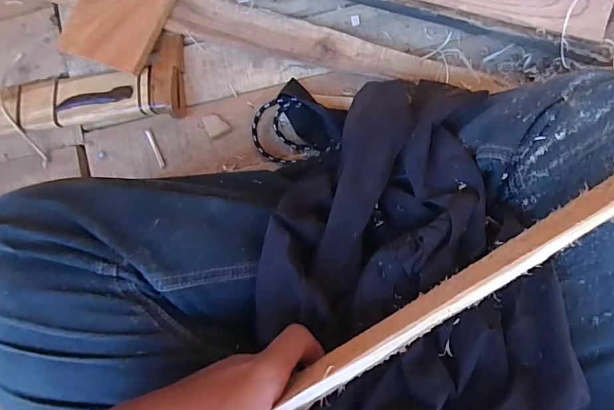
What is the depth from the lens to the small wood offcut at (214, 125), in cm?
50.5
